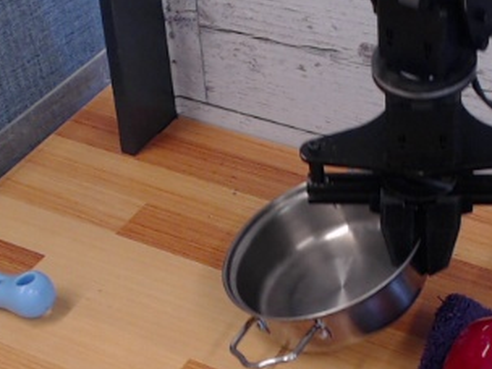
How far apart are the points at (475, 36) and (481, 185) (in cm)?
8.4
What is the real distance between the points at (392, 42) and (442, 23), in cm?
2.5
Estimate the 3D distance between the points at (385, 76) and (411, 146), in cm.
3.5
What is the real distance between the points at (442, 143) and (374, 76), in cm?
4.0
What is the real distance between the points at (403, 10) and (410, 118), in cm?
4.8
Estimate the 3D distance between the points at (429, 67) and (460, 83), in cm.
1.4
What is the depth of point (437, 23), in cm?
34.3
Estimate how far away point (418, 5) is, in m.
0.342
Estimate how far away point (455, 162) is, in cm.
40.1
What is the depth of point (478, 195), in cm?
42.1
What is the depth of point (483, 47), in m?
0.360
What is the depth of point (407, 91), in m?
0.364
